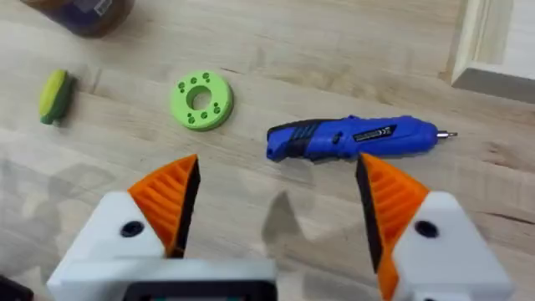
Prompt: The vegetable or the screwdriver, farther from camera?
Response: the vegetable

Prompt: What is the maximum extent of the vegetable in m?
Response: around 0.088 m

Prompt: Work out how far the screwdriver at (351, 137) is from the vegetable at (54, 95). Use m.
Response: around 0.440 m

